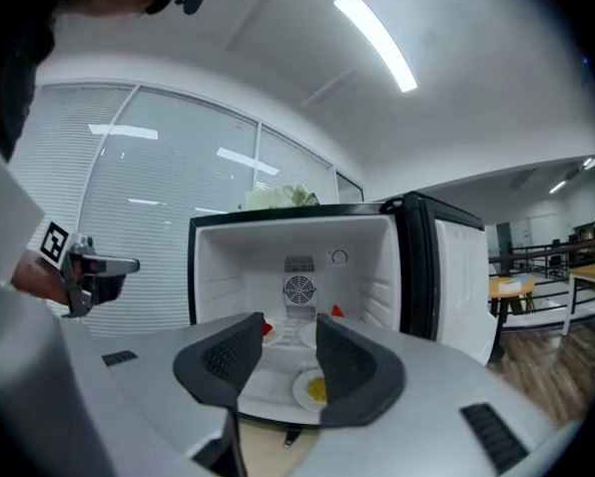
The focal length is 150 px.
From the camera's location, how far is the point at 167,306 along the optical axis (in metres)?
0.640

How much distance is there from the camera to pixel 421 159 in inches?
72.60

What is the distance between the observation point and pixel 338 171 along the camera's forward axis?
198.1 cm

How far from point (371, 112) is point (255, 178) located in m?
2.452

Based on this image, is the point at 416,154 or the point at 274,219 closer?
the point at 274,219

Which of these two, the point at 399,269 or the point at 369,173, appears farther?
the point at 369,173

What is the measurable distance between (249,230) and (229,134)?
47.03 inches

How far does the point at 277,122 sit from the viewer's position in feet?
4.513

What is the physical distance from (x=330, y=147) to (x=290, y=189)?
208.7cm

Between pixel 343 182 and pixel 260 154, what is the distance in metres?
1.370

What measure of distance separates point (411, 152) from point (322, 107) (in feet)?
5.282

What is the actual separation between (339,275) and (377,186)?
256.8 centimetres

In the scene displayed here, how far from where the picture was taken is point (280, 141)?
1383 mm

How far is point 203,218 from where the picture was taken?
0.278 metres

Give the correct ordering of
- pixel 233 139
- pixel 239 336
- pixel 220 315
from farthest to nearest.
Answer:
1. pixel 233 139
2. pixel 220 315
3. pixel 239 336

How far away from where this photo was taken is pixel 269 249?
0.463 meters

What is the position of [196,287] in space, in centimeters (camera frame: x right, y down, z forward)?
(-20.2, 9.7, 26.0)

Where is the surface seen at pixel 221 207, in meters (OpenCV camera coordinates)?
(-0.504, -0.207, 0.935)

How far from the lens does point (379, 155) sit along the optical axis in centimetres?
235.9

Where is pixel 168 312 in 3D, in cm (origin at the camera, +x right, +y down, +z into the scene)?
(-72.4, 41.4, 63.6)

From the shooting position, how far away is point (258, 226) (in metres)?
0.269

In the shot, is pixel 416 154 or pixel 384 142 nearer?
pixel 416 154

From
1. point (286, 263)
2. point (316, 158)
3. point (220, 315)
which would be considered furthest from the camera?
point (316, 158)
